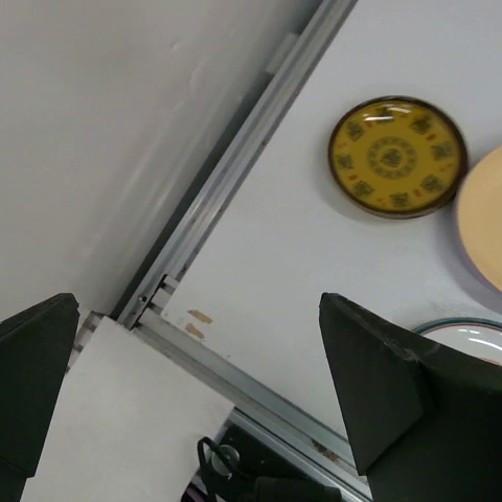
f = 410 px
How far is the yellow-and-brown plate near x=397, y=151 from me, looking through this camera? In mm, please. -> 473 mm.
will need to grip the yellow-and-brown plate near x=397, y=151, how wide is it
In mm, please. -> 150 mm.
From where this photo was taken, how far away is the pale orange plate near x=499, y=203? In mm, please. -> 441 mm.
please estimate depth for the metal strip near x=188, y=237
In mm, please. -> 533 mm.
